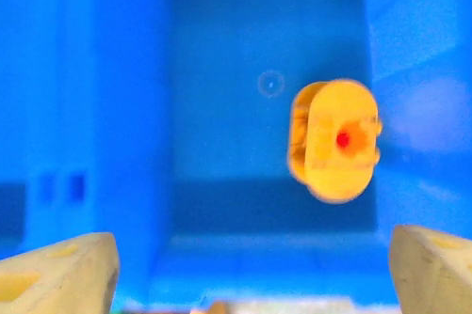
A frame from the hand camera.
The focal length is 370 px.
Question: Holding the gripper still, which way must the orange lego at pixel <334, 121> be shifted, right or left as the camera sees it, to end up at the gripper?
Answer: left

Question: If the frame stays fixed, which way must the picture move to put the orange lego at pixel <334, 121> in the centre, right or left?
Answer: left

